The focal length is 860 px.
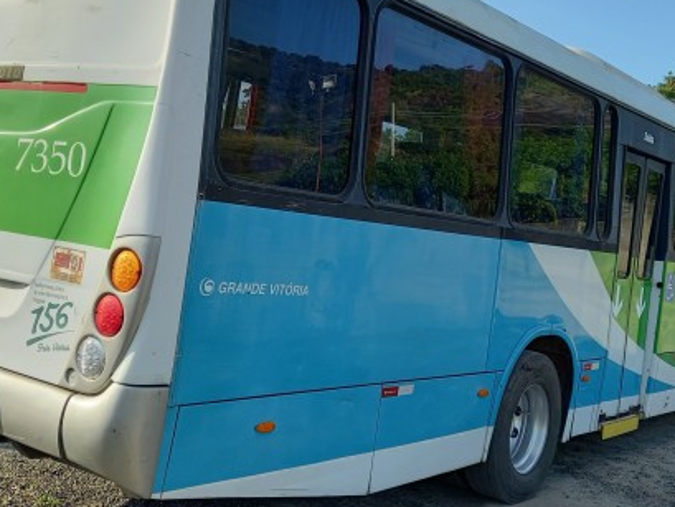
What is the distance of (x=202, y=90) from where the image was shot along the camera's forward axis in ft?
11.1

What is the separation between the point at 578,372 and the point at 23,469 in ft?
12.8

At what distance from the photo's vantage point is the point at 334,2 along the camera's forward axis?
403 centimetres

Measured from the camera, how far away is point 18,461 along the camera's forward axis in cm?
537

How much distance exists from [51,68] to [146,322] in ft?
4.18

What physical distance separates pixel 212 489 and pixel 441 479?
2.90m

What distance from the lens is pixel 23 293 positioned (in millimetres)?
3599

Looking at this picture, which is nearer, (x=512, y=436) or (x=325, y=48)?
(x=325, y=48)

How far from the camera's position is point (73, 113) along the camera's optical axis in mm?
3575

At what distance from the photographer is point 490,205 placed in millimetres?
5309

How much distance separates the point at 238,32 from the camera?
3.57 meters

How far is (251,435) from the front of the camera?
3.76 meters

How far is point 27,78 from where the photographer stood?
3768 millimetres

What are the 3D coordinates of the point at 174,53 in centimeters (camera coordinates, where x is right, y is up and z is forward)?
(-64, 79, 332)

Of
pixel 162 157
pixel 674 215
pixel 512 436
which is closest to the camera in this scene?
pixel 162 157

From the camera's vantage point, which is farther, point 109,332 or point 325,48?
point 325,48

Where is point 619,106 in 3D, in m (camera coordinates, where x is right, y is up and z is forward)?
(2.23, 1.17, 6.81)

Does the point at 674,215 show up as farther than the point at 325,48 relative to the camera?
Yes

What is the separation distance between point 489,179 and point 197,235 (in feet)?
7.97

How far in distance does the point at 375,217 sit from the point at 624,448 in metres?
5.00

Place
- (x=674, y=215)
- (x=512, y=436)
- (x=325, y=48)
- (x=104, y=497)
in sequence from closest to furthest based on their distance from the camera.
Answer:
(x=325, y=48) → (x=104, y=497) → (x=512, y=436) → (x=674, y=215)

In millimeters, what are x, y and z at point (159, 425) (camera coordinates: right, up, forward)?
(-686, -659, 3297)

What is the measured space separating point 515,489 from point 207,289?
3320 mm
